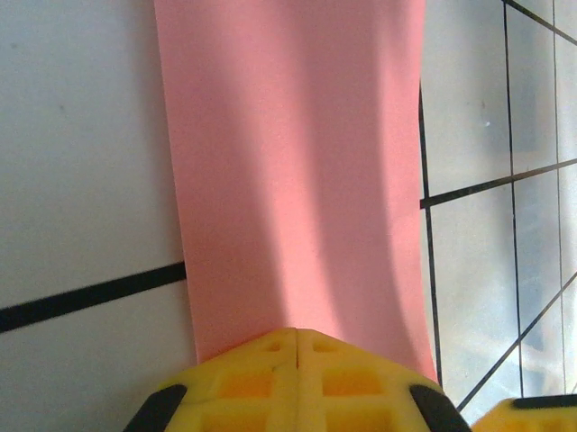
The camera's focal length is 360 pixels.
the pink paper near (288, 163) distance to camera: 9.5 cm
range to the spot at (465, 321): 17.0 cm
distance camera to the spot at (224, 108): 8.2 cm
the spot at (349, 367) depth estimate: 7.2 cm
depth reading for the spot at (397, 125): 12.8 cm
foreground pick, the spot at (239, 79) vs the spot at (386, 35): the spot at (239, 79)
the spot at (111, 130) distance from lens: 6.8 cm
